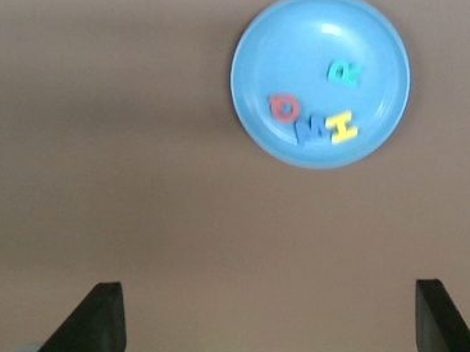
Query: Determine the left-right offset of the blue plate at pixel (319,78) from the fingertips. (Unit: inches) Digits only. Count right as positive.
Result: +1.3
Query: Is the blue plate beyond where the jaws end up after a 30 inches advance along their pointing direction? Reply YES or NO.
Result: NO
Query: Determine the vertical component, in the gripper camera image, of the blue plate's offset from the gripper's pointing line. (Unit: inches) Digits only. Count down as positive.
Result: -1.8
